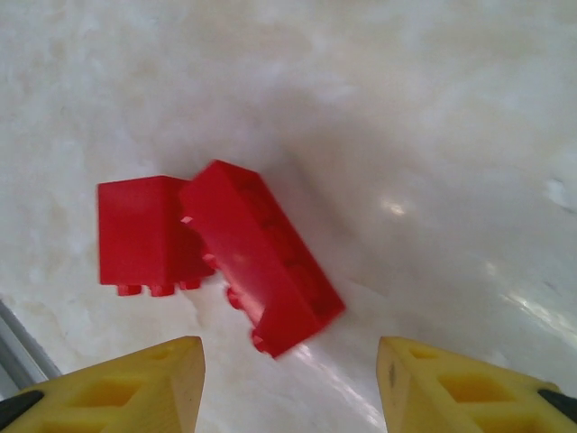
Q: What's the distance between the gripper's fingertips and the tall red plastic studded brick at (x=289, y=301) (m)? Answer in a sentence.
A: Measured at the fingertips, my distance to the tall red plastic studded brick at (x=289, y=301) is 0.016 m.
